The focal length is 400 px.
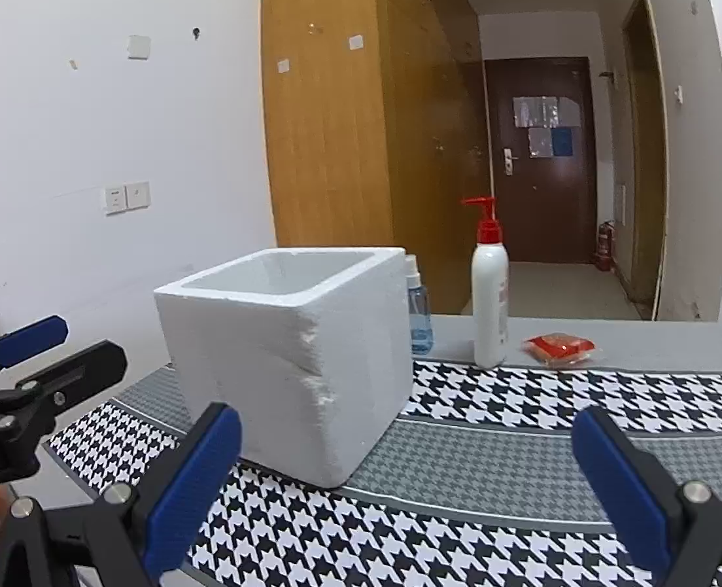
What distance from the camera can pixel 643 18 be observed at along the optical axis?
1.470m

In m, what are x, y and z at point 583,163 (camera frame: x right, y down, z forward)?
(2.085, -1.243, 3.237)

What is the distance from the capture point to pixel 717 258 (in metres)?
1.002

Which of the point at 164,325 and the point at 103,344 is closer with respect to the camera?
the point at 103,344

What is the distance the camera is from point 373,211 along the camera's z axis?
1.593 m

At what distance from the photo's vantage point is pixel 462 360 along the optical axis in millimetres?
489

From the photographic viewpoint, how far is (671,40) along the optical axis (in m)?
1.125

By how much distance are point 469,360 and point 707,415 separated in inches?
11.73

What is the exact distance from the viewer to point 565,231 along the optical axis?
351.5cm

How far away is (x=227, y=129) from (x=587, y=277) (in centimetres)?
303.5

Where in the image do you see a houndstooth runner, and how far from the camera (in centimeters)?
(471, 501), 26.7 centimeters

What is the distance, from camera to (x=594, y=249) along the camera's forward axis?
3.421 meters

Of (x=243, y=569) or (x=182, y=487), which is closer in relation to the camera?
(x=182, y=487)

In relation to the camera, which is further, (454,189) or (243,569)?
(454,189)

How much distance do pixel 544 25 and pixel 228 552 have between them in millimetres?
4315

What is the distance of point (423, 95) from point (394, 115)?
43.9 centimetres

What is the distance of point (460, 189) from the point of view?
100.69 inches

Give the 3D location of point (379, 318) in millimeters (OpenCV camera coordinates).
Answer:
(16, 21, 342)
